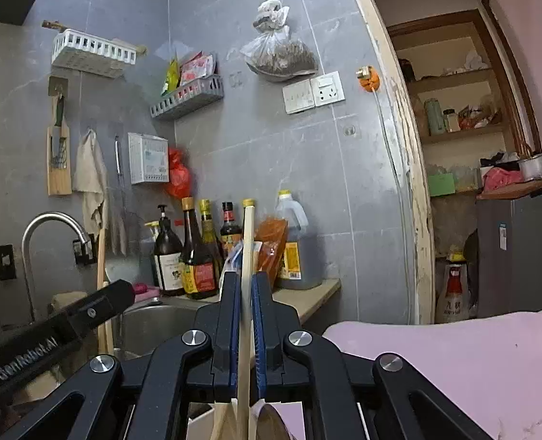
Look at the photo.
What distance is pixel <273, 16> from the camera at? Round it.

Approximately 68 centimeters.

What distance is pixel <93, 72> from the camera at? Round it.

Approximately 70 centimeters.

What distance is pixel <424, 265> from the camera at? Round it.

Approximately 66 centimeters.

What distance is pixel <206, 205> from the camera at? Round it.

Approximately 90 centimeters.

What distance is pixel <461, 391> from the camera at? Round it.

Approximately 21 centimeters.

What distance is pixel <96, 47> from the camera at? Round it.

Approximately 60 centimeters.

